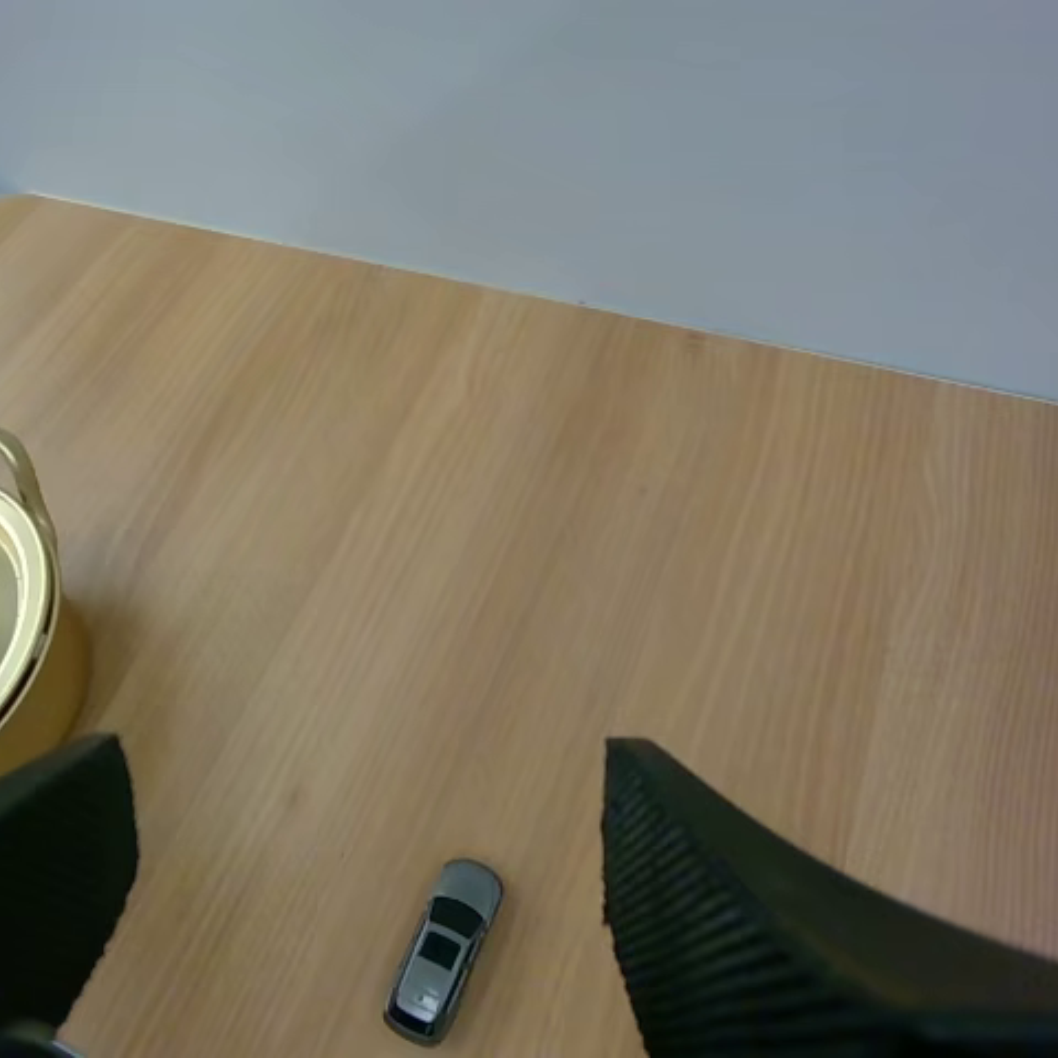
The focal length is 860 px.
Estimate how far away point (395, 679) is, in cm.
40.5
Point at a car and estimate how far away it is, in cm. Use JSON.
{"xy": [466, 898], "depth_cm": 33.7}
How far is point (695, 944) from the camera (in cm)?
8.2
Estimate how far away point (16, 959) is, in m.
0.087
